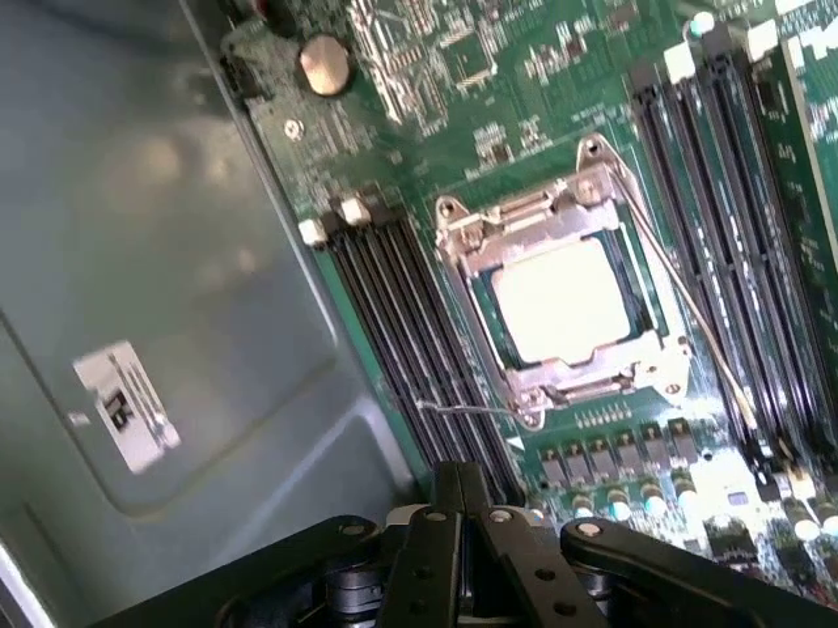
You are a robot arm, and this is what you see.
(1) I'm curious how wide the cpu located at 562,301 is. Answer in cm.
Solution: 4.2 cm
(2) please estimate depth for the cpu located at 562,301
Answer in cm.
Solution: 18.9 cm
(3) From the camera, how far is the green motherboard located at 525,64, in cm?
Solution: 17.5 cm
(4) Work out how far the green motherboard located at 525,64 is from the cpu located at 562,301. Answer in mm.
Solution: 83 mm
